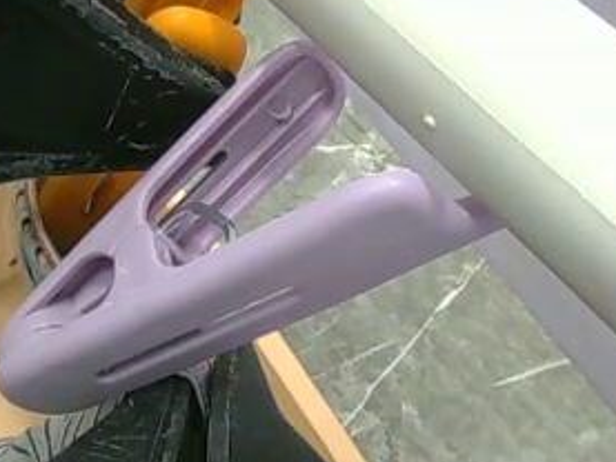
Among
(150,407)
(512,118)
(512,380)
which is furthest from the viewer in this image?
(512,380)

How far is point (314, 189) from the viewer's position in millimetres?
626

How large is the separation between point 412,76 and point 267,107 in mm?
27

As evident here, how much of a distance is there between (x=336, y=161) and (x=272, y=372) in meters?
0.194

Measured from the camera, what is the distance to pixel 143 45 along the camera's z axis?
105 millimetres

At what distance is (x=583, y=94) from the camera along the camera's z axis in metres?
0.082

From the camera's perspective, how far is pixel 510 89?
0.084 metres

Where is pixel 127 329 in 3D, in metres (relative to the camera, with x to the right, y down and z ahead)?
(-0.022, 0.012, 0.104)

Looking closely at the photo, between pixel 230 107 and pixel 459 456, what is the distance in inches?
19.89

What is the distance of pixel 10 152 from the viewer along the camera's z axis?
11.3 cm

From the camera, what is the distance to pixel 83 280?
0.113 metres

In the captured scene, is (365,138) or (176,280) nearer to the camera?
(176,280)

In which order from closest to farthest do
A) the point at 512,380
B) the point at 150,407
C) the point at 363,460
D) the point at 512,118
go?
the point at 512,118 → the point at 150,407 → the point at 363,460 → the point at 512,380

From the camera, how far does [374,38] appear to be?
0.304 feet

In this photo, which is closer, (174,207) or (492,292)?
(174,207)

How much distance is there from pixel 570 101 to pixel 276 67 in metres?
0.041

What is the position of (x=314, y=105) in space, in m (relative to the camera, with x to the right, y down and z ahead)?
(0.001, -0.016, 0.115)

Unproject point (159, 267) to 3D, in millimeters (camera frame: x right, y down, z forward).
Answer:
(-18, 4, 104)

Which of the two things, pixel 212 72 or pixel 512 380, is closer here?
pixel 212 72

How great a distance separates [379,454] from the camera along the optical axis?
560 mm

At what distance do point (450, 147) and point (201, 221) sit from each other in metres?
0.040

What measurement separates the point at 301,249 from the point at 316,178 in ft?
1.760

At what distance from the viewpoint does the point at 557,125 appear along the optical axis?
0.267ft
